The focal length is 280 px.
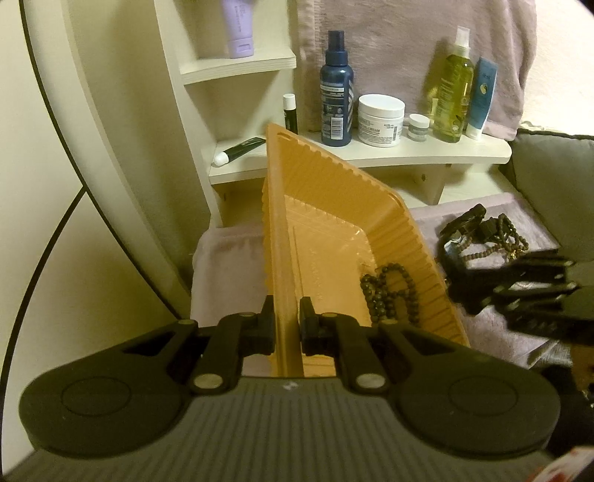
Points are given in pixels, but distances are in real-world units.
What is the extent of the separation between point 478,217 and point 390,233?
0.15 m

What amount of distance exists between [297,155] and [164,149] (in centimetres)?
23.2

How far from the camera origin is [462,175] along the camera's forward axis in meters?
0.47

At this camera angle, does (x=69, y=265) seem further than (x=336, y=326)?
Yes

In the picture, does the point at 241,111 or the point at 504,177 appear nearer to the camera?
the point at 241,111

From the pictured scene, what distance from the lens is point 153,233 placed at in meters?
0.47

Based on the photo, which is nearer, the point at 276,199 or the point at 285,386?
the point at 285,386

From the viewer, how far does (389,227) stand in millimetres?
341

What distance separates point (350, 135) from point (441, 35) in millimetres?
216

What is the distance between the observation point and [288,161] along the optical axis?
0.29m

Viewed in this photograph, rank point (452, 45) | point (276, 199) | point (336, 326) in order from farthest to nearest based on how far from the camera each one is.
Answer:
point (452, 45), point (276, 199), point (336, 326)

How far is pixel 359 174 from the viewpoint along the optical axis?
1.047 feet

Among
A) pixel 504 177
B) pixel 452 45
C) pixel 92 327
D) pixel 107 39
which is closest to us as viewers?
pixel 107 39

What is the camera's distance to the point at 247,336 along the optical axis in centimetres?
9.0

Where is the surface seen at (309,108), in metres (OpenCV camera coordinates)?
(0.029, -0.185, 0.346)

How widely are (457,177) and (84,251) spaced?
66.6 cm

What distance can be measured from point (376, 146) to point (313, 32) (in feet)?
0.57

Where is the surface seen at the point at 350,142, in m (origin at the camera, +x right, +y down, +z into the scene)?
(0.084, -0.139, 0.355)

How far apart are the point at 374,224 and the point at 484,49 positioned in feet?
1.14

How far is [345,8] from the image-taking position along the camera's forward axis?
0.25 m

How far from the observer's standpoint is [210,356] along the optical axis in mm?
70

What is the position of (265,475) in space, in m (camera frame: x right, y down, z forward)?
(-0.004, 0.041, 0.036)

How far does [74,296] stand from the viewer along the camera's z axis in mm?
304
